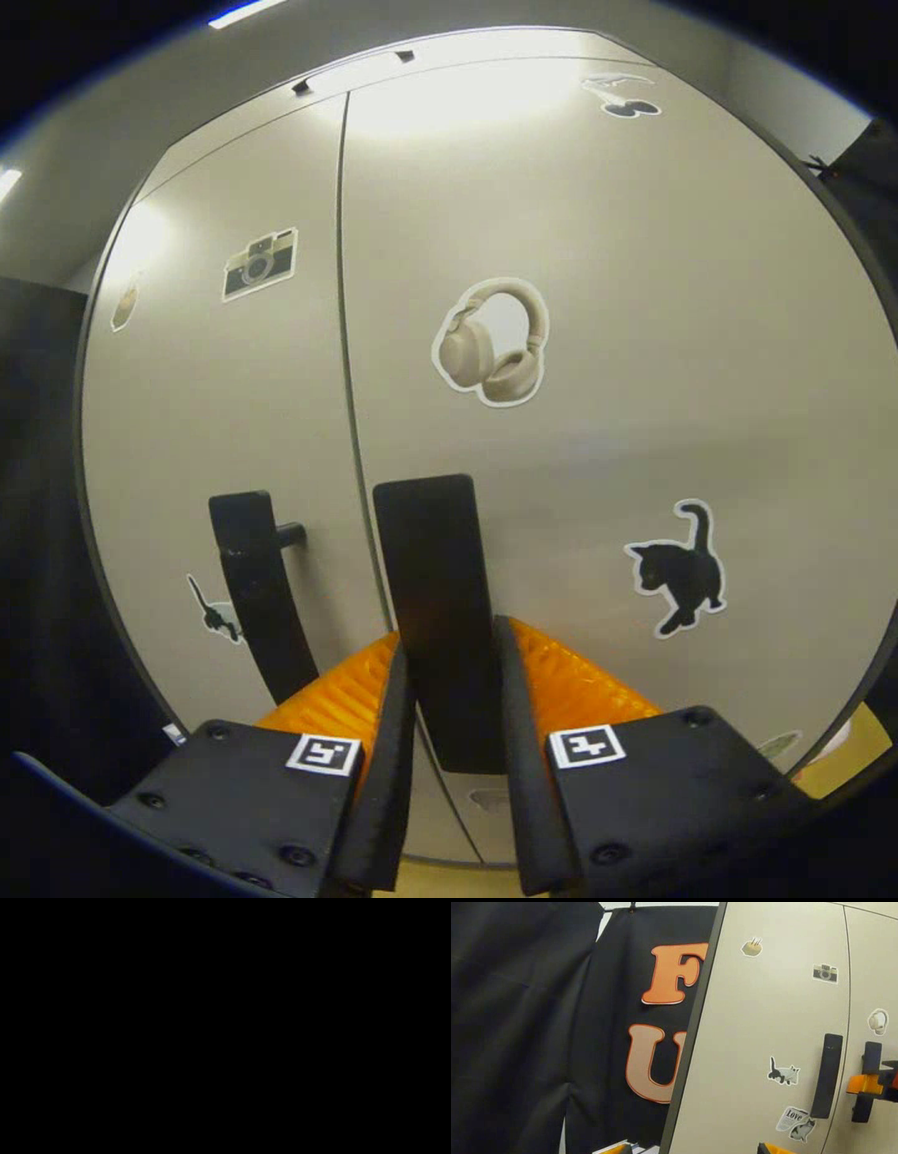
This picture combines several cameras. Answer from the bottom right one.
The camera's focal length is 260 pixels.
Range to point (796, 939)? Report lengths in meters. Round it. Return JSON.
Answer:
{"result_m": 0.42}
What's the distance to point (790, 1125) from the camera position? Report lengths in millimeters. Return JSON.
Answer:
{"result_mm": 346}
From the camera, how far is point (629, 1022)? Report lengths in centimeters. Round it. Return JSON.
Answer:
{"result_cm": 109}
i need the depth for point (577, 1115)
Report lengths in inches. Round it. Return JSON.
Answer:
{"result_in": 40}
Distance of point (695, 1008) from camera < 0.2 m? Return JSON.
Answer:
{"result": false}
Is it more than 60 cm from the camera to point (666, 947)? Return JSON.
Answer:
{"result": true}
